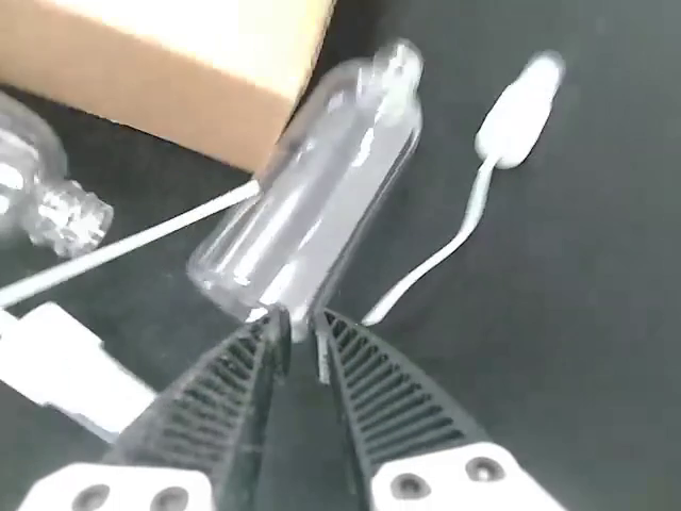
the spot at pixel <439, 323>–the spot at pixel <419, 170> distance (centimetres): 6.6
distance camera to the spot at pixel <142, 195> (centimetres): 16.8
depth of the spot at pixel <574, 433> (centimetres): 19.4
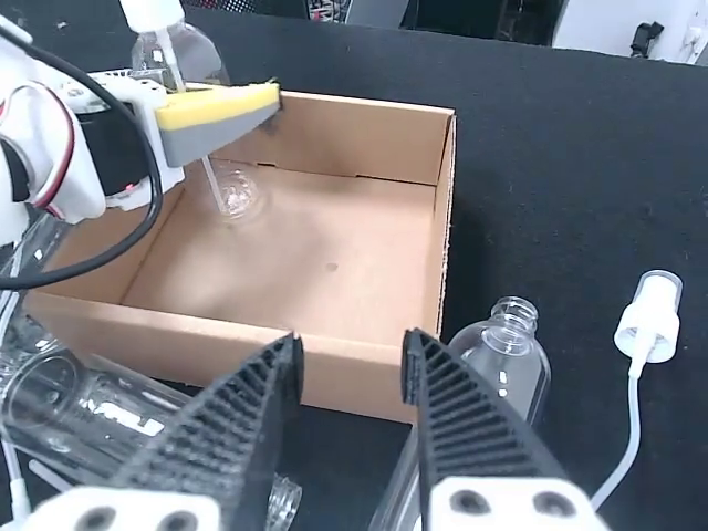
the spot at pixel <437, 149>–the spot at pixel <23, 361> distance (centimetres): 21.8
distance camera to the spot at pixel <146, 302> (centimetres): 25.3
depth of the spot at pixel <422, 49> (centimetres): 39.2
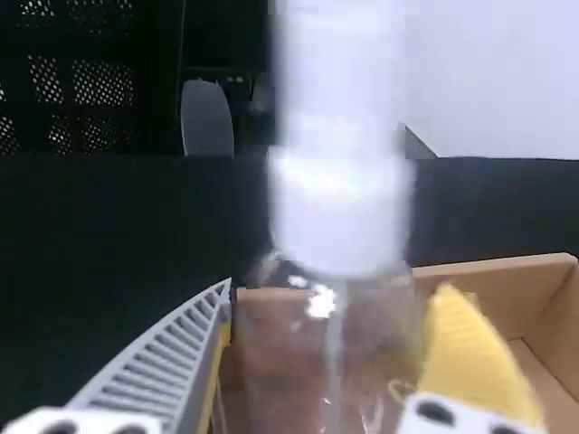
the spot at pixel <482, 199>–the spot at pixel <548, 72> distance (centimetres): 52.7
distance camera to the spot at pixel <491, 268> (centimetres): 19.2
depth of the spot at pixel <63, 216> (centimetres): 28.8
